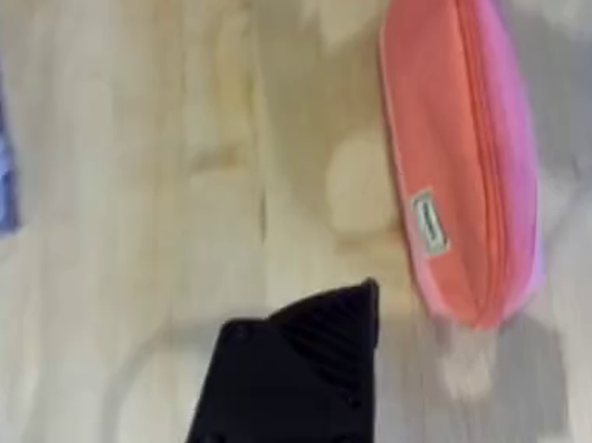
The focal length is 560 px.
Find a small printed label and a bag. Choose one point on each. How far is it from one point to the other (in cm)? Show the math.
Small printed label: pixel (428, 219), depth: about 32.8 cm
Bag: pixel (453, 84), depth: about 28.9 cm
Offset across the image: about 6.7 cm
Depth offset = 32.8 - 28.9 = 3.9 cm
Straight-line distance = sqrt(offset across the image^2 + depth offset^2) = sqrt(6.7^2 + 3.9^2) = 7.8 cm
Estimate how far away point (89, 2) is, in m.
0.382
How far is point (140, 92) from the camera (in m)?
0.372
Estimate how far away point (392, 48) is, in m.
0.334
